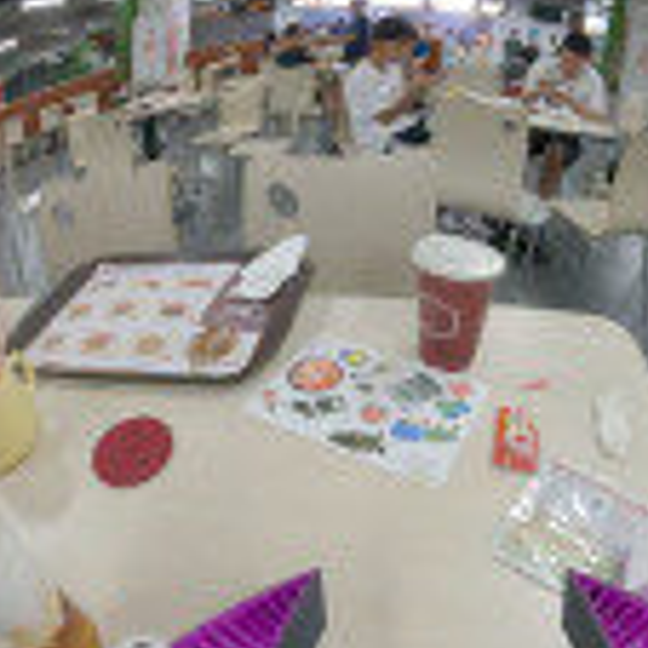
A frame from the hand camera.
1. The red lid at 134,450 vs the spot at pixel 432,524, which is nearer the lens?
The spot at pixel 432,524.
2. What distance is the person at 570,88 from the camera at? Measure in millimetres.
2327mm.
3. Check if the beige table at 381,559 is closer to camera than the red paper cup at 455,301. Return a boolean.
True
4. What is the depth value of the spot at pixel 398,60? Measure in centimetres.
235.7cm.
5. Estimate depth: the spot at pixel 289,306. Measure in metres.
0.596m.
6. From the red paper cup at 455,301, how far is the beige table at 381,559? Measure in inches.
9.9in.
